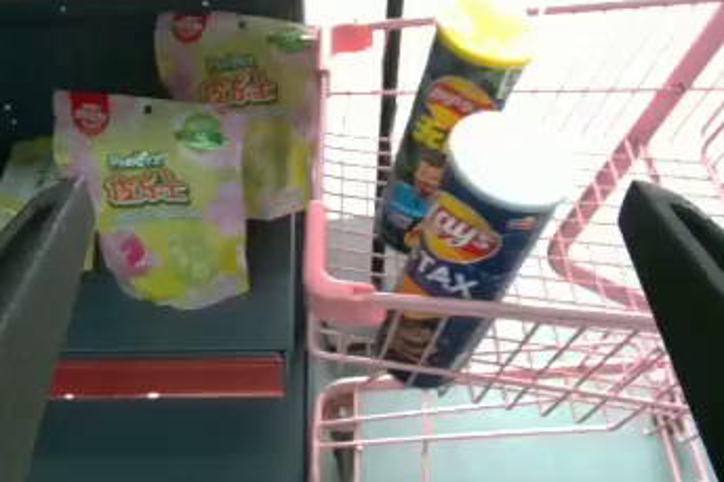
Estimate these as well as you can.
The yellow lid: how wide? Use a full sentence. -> The estimated width of the yellow lid is 0.059m.
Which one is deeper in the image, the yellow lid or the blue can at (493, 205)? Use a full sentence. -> For the blue can at (493, 205) versus the yellow lid, the deeper object is the yellow lid.
